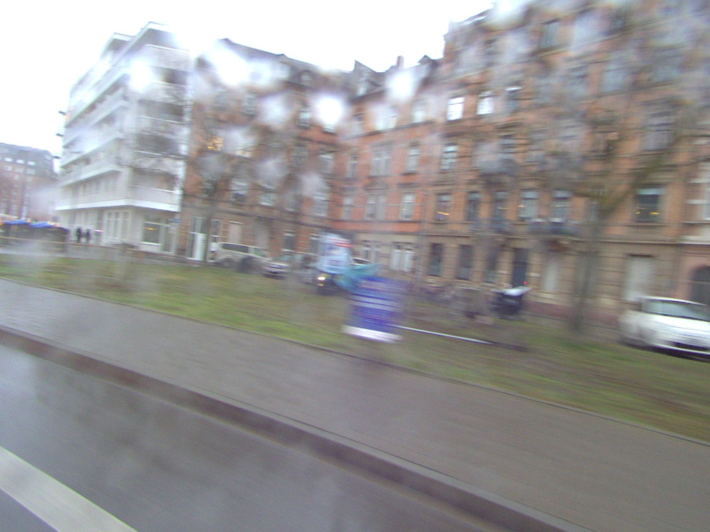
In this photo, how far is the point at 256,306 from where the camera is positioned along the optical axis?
1125 centimetres

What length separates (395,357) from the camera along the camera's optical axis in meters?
6.89

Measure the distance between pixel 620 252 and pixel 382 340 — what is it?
71.4 feet

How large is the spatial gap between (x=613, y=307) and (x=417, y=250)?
13708 millimetres

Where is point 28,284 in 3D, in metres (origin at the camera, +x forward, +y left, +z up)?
(10.51, 7.79, -0.44)

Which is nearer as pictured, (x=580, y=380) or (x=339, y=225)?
(x=580, y=380)

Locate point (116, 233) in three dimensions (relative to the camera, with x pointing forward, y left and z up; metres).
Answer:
(41.82, 22.60, 2.93)

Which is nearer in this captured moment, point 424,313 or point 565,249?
point 424,313

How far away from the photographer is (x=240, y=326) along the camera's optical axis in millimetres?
7951

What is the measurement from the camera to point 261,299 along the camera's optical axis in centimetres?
1287

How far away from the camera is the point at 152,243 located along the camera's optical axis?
37987 mm

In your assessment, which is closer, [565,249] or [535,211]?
[565,249]

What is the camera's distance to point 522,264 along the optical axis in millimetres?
27047

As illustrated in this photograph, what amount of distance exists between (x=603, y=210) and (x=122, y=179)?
39.5 m

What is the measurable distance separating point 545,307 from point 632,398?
20.7m

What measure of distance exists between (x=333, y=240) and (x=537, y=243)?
14903mm

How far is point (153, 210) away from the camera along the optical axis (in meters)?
37.7

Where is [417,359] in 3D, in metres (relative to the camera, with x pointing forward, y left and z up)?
(6.99, -1.01, -1.45)

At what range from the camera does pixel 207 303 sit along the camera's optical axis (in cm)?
1065

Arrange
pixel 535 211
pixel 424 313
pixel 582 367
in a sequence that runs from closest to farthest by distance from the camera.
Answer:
pixel 582 367, pixel 424 313, pixel 535 211

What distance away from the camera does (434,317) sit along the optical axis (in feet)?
42.0

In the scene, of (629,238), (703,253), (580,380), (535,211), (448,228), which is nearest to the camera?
(580,380)

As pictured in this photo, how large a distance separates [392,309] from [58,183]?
7119cm
